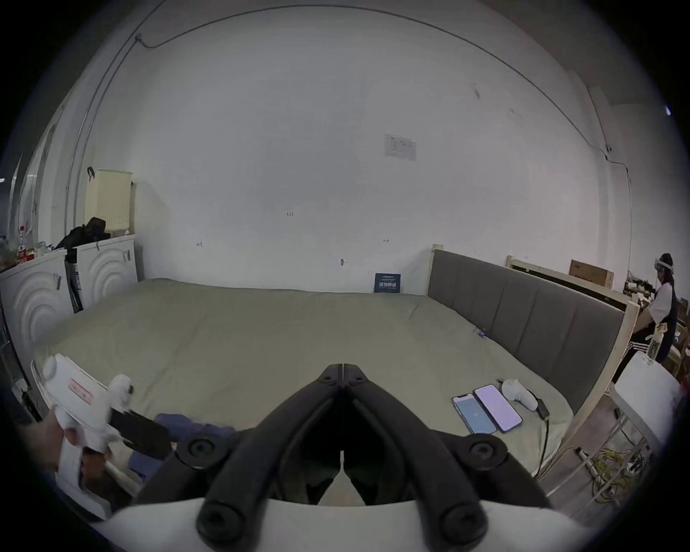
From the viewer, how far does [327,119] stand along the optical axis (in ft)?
3.423

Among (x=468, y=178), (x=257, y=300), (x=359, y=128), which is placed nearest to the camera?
(x=257, y=300)

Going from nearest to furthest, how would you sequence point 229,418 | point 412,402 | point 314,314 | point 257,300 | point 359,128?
point 229,418 < point 412,402 < point 314,314 < point 257,300 < point 359,128

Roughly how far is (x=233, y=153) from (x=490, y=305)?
63.70 inches

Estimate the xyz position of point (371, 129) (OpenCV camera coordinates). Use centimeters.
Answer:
(16.9, -93.9, 108.9)

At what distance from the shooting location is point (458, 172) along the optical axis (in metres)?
1.198

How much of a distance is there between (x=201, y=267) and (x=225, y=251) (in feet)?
0.741

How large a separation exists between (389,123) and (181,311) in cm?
159.8

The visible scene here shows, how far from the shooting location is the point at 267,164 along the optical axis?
1.076 m

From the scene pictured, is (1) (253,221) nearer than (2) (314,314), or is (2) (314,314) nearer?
(2) (314,314)

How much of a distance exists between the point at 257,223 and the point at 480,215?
1570 millimetres

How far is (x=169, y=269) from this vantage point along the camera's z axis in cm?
113.9

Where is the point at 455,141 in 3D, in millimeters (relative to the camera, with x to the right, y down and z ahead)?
(806, -986, 1139)

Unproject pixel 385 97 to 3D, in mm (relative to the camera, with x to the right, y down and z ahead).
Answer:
(273, -1222, 1028)

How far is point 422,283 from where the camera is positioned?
1.355 m

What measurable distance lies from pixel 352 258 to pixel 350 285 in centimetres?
17.3

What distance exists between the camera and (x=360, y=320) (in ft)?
2.823

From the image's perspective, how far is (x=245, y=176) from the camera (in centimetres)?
107.5

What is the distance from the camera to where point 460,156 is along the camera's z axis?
1.169 meters

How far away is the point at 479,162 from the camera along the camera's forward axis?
118.7cm

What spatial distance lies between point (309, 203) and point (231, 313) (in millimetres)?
759

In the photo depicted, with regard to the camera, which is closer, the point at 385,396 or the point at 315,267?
the point at 385,396
